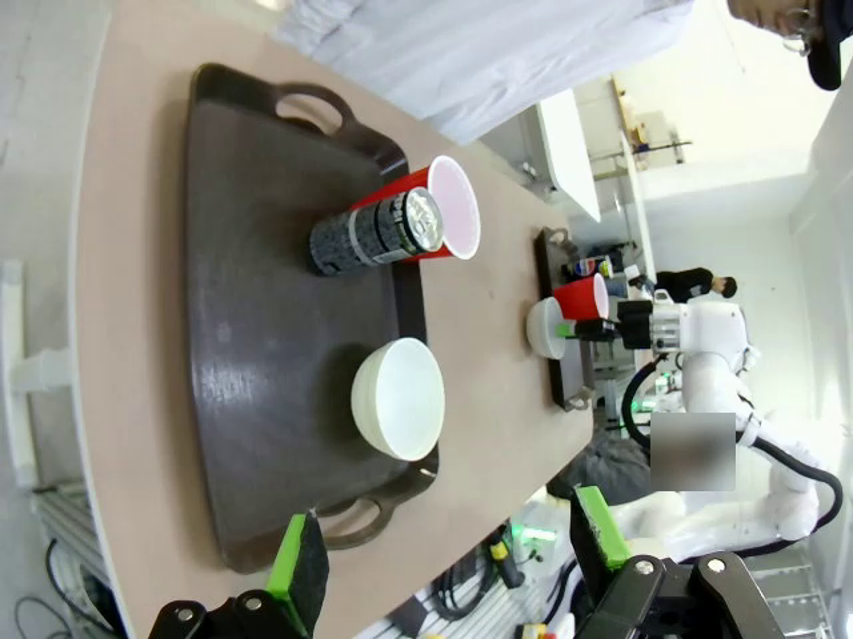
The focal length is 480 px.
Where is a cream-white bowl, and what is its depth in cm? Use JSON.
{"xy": [397, 386], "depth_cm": 42.1}
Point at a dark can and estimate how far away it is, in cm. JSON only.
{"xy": [397, 226], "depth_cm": 35.4}
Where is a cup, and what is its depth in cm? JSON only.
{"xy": [443, 179], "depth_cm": 50.3}
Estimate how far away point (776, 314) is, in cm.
391.7
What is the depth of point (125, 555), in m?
0.241
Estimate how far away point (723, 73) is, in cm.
326.5
